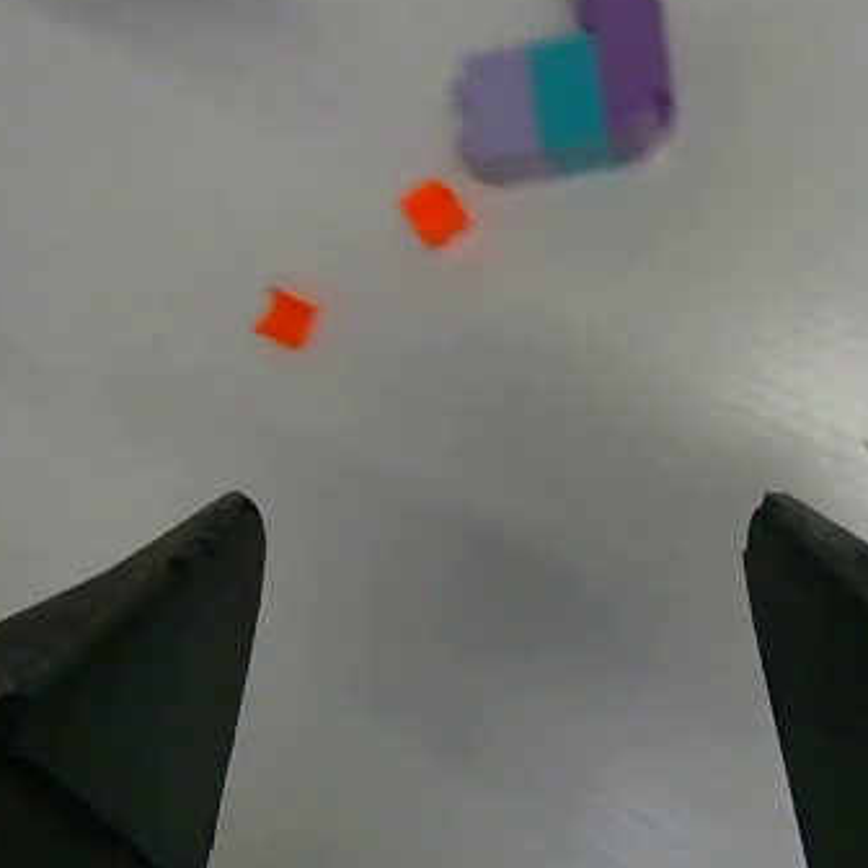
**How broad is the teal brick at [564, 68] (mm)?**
19 millimeters.

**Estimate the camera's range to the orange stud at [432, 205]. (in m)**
0.307 meters.

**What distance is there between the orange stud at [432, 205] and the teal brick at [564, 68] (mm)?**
57 millimeters.

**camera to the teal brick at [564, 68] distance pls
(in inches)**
11.1 inches.

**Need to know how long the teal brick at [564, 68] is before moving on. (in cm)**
3.7 centimeters.

